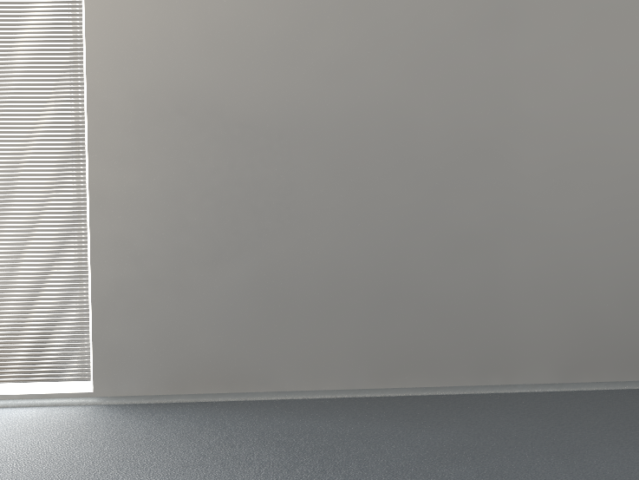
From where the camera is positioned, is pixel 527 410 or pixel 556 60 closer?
pixel 527 410

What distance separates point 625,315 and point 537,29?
1.41 meters

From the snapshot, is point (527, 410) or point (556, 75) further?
point (556, 75)

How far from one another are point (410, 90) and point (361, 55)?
0.92ft

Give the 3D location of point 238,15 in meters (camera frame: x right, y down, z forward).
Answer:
(-0.37, -1.03, 3.49)

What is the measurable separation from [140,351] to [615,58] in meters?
2.60

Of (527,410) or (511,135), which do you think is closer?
(527,410)

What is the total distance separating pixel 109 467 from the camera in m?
2.68

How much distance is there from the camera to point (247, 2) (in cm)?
349

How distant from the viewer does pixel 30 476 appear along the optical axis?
2.60 metres

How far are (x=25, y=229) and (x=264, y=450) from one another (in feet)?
5.16

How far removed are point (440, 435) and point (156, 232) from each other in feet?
5.01

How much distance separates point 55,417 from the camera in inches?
130

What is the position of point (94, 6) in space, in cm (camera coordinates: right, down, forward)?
(-103, -107, 343)

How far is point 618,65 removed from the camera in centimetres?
365

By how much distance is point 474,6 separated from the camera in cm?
358

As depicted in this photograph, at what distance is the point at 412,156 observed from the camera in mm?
3592

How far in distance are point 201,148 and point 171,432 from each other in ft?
4.14

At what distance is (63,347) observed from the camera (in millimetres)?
3574

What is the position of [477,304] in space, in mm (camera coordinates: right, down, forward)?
(737, 299, 3655)

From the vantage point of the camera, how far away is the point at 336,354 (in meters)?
3.61
